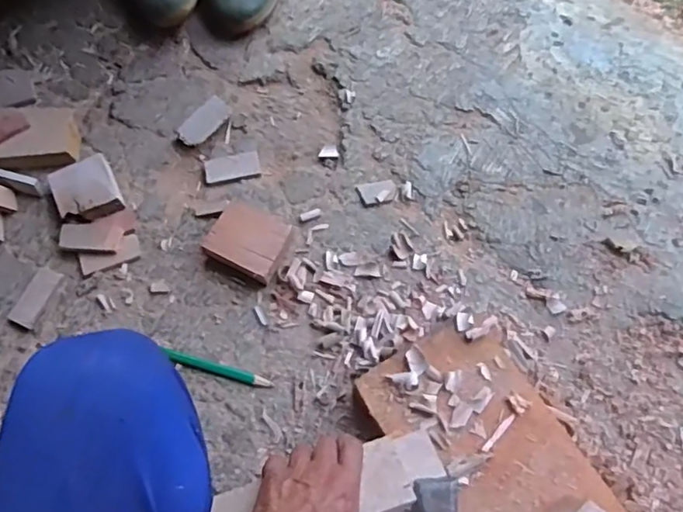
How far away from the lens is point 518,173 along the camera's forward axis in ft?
2.44

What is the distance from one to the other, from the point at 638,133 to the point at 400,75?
1.036 feet

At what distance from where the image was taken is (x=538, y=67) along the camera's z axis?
0.79 meters

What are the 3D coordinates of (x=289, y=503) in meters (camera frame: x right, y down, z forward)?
(-0.043, 0.206, 0.489)

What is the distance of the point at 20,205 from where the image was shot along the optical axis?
2.476 feet

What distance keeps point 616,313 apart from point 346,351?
31.6 cm

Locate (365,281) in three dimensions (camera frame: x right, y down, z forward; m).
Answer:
(0.029, 0.031, 0.701)

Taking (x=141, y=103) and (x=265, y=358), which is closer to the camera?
(x=265, y=358)

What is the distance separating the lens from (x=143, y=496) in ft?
1.19

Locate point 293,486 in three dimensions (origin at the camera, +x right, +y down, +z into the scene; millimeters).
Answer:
(-41, 198, 506)

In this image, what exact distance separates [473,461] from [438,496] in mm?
71

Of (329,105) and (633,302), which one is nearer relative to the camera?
(633,302)

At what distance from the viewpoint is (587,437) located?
2.067 feet

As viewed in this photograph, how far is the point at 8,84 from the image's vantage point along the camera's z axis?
81.1cm

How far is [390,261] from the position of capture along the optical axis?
71.0 cm

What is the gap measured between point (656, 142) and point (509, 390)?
1.286 feet

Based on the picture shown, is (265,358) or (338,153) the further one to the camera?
(338,153)

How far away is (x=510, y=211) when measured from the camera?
0.73 meters

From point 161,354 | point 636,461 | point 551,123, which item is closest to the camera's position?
point 161,354

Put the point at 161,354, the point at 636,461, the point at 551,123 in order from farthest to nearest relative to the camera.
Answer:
the point at 551,123
the point at 636,461
the point at 161,354

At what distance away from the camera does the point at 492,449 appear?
580mm

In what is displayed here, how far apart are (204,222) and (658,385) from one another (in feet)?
1.85

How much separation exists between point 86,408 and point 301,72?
0.59m
